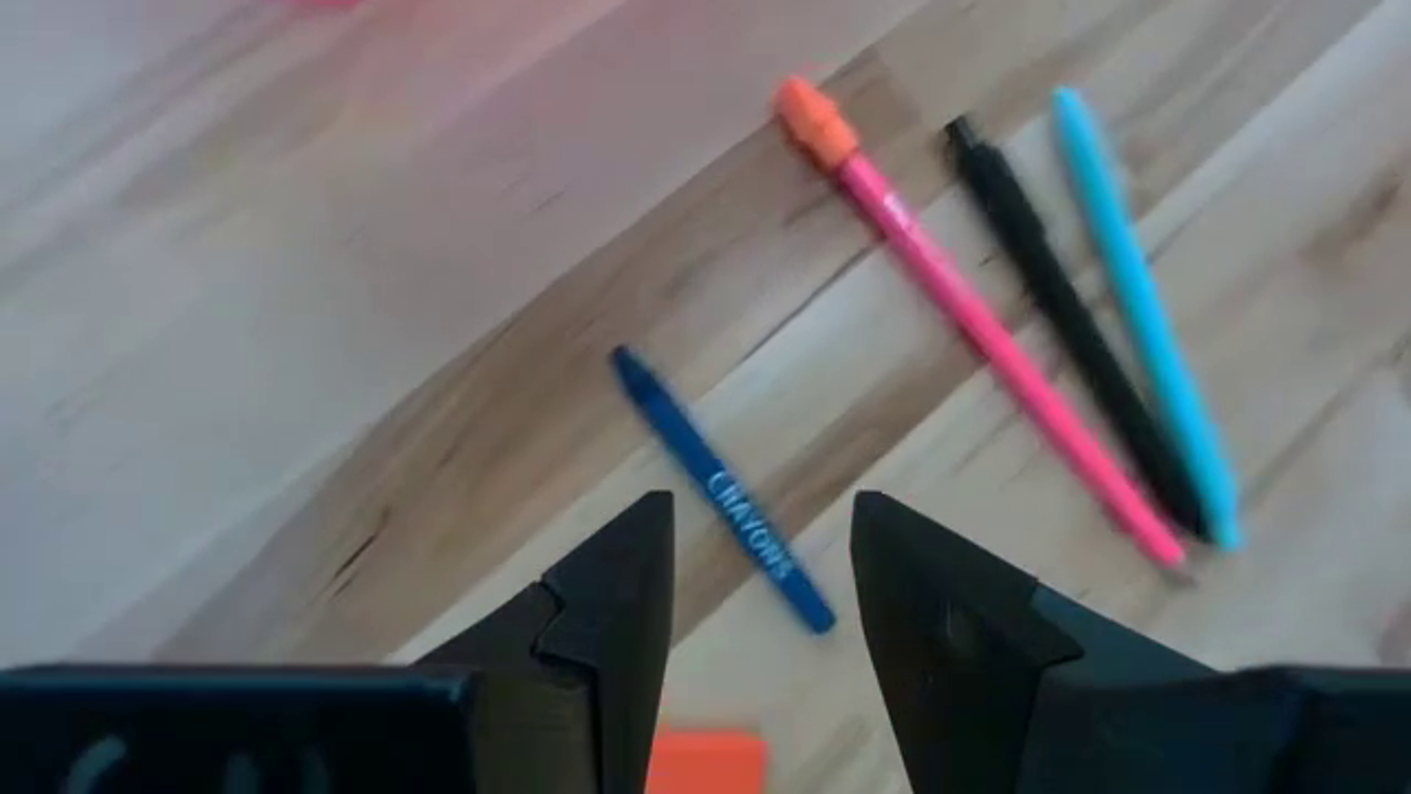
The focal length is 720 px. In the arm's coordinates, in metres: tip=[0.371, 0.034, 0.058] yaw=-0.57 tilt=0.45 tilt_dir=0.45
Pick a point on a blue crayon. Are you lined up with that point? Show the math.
Blue crayon: at (719, 488)
Going straight down, the gripper lands at: (681, 489)
Error right in the image ≈ 0.009 m
Error up in the image ≈ 0.000 m
Image right, in the arm's axes = (cos(yaw), sin(yaw)) = (cos(-0.57), sin(-0.57)) = (0.842, -0.540)
Image up, in the arm's axes = (-sin(yaw), cos(yaw)) = (0.540, 0.842)
Move = error right × image right + error up × image up = 0.009 × (0.842, -0.540) + 0.000 × (0.540, 0.842) = (0.008, -0.005) m
Target = tip + move = (0.371, 0.034) + (0.008, -0.005) = (0.379, 0.029) m
Distance to move = √(0.008² + (-0.005)²) = 0.009 m
Lined up (within 0.02 m)? 0.009 < 0.02, so yes
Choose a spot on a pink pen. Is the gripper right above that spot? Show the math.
Pink pen: at (982, 309)
Going straight down, the gripper lands at: (681, 489)
Error right in the image ≈ 0.083 m
Error up in the image ≈ 0.047 m
Image right, in the arm's axes = (cos(yaw), sin(yaw)) = (cos(-0.57), sin(-0.57)) = (0.842, -0.540)
Image up, in the arm's axes = (-sin(yaw), cos(yaw)) = (0.540, 0.842)
Move = error right × image right + error up × image up = 0.083 × (0.842, -0.540) + 0.047 × (0.540, 0.842) = (0.095, -0.005) m
Target = tip + move = (0.371, 0.034) + (0.095, -0.005) = (0.466, 0.029) m
Distance to move = √(0.095² + (-0.005)²) = 0.095 m
Lined up (within 0.02 m)? 0.095 ≥ 0.02, so no
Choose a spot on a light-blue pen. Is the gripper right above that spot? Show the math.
Light-blue pen: at (1143, 309)
Going straight down, the gripper lands at: (681, 489)
Error right in the image ≈ 0.137 m
Error up in the image ≈ 0.049 m
Image right, in the arm's axes = (cos(yaw), sin(yaw)) = (cos(-0.57), sin(-0.57)) = (0.842, -0.540)
Image up, in the arm's axes = (-sin(yaw), cos(yaw)) = (0.540, 0.842)
Move = error right × image right + error up × image up = 0.137 × (0.842, -0.540) + 0.049 × (0.540, 0.842) = (0.142, -0.033) m
Target = tip + move = (0.371, 0.034) + (0.142, -0.033) = (0.513, 0.001) m
Distance to move = √(0.142² + (-0.033)²) = 0.146 m
Lined up (within 0.02 m)? 0.146 ≥ 0.02, so no
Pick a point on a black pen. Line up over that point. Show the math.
Black pen: at (1074, 309)
Going straight down, the gripper lands at: (681, 489)
Error right in the image ≈ 0.113 m
Error up in the image ≈ 0.048 m
Image right, in the arm's axes = (cos(yaw), sin(yaw)) = (cos(-0.57), sin(-0.57)) = (0.842, -0.540)
Image up, in the arm's axes = (-sin(yaw), cos(yaw)) = (0.540, 0.842)
Move = error right × image right + error up × image up = 0.113 × (0.842, -0.540) + 0.048 × (0.540, 0.842) = (0.121, -0.021) m
Target = tip + move = (0.371, 0.034) + (0.121, -0.021) = (0.492, 0.013) m
Distance to move = √(0.121² + (-0.021)²) = 0.123 m
Lined up before the move (within 0.02 m)? 0.123 ≥ 0.02, so no
